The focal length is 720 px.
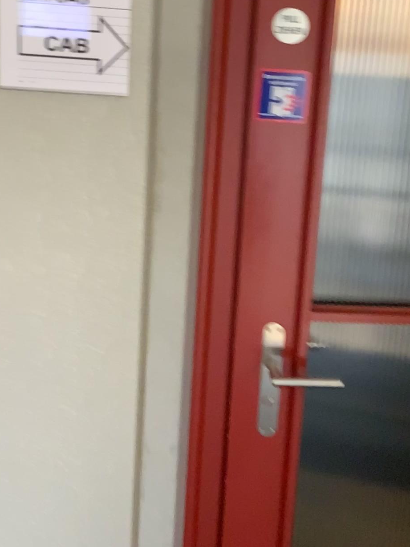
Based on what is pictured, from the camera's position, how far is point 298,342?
1.40m

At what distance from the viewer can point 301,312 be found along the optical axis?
1373 mm

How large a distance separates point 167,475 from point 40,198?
57 centimetres

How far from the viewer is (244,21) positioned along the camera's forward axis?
122 centimetres

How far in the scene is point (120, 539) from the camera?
1437mm

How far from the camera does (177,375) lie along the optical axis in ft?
4.40

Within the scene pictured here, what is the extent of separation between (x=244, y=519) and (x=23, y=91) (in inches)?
37.5

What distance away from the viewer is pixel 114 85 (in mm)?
1166

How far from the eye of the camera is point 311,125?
1262mm

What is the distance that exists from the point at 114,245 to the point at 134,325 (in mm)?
152

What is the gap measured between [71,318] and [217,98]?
18.8 inches

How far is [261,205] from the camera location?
1.32 m

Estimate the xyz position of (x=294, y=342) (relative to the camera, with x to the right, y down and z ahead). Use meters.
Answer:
(0.17, 0.13, 1.40)

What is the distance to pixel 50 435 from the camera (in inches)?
53.7

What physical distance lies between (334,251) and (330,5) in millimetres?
2735

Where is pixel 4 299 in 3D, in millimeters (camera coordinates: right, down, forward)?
(-357, 44, 1278)

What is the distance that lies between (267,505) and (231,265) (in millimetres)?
511

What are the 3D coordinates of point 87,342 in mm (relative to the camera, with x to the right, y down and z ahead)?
(-213, 124, 1316)
